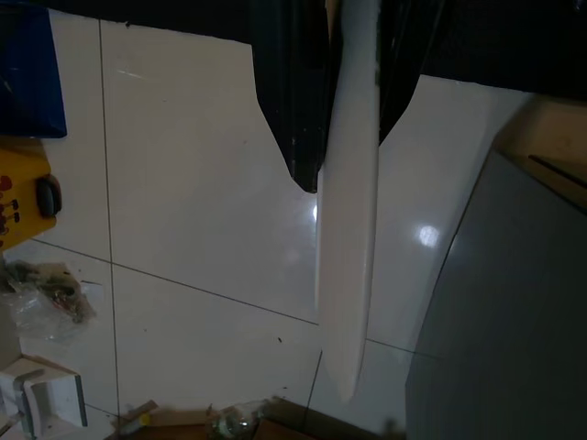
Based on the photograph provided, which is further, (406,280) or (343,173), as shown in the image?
(406,280)

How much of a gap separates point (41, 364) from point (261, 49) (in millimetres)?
1078

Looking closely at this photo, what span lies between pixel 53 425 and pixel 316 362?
748mm

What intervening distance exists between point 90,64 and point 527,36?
0.636 meters

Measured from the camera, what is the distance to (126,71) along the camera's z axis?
57.2 cm

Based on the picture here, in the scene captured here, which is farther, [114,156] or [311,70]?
[114,156]

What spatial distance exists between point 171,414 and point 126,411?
0.133 meters

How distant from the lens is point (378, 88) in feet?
0.215

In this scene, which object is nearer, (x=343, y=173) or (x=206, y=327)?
(x=343, y=173)

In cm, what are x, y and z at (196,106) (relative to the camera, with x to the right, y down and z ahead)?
(-15.1, -19.3, 56.5)

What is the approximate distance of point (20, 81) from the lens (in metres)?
0.621

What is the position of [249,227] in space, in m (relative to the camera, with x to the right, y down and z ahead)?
(-0.075, -0.002, 0.627)

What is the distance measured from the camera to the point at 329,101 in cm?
7.4

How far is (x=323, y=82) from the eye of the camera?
6.6 centimetres

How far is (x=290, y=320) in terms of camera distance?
0.674m

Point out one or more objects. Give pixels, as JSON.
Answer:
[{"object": "thin plate", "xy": [348, 229]}]

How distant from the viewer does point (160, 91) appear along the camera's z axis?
0.570 meters

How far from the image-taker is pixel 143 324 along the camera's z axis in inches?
30.37
